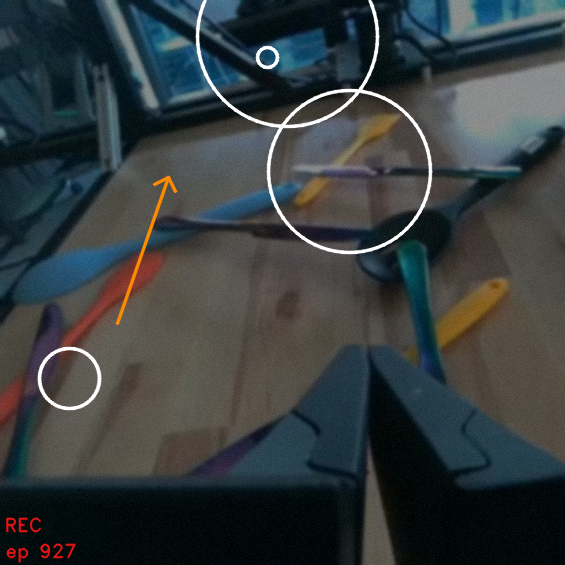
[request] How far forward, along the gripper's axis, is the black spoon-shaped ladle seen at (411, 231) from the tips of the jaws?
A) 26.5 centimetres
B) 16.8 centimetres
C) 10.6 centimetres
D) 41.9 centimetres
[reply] A
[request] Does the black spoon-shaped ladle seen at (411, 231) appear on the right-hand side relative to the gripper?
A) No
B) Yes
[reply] B
